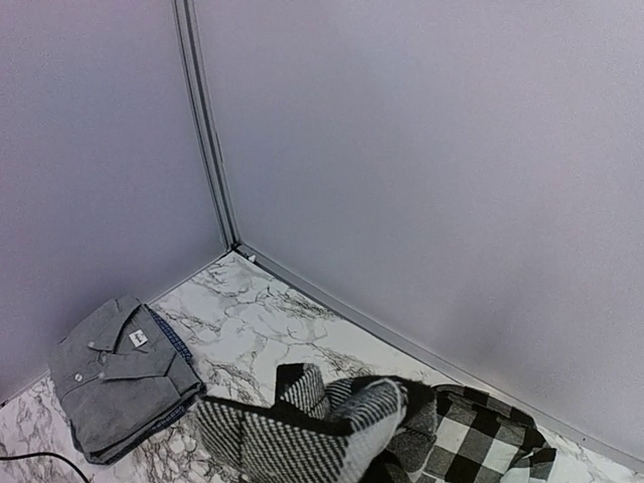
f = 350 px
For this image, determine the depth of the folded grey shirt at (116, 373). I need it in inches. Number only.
17.0
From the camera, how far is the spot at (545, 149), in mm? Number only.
267
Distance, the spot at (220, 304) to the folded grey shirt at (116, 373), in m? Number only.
0.244
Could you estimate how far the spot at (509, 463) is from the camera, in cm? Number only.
32.8
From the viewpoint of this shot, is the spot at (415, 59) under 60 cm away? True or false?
True
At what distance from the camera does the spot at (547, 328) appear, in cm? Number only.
34.3
